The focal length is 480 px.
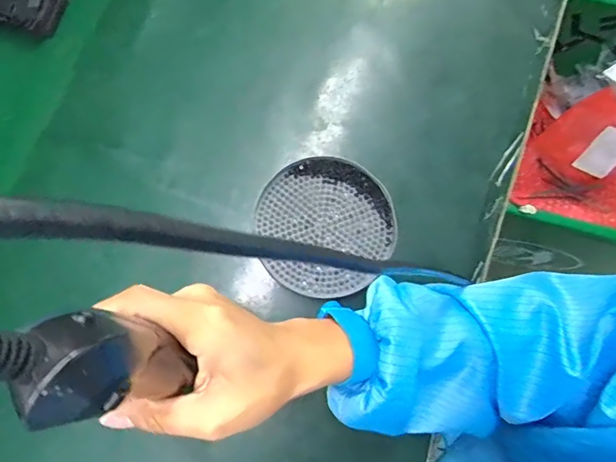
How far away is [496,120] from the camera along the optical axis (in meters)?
0.42

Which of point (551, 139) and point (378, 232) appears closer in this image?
point (378, 232)

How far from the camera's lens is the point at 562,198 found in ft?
2.31

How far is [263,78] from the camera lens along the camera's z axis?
0.42 m

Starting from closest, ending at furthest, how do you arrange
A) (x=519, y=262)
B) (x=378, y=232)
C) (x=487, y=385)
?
(x=487, y=385)
(x=378, y=232)
(x=519, y=262)

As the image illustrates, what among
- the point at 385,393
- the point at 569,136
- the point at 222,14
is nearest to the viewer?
the point at 385,393

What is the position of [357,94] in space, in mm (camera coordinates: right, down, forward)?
(43, -118, 413)

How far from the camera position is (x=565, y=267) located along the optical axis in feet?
2.45

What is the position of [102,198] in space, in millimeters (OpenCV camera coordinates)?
(-177, -28, 406)

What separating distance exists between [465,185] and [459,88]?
0.09 meters

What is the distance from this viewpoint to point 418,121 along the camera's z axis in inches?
17.08

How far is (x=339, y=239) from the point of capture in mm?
389

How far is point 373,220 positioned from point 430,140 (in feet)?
0.33

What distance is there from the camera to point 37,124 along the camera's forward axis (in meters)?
0.41

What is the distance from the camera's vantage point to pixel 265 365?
25.3 centimetres

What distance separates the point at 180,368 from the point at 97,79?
0.29 m

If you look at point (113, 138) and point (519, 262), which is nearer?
point (113, 138)

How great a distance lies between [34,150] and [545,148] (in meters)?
0.68

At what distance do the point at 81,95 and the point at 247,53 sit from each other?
152 millimetres

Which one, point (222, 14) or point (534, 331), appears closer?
point (534, 331)

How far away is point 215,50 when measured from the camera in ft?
1.40

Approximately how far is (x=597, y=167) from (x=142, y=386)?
69.3 centimetres

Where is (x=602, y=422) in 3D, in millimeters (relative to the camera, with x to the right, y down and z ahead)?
(178, 116, 291)
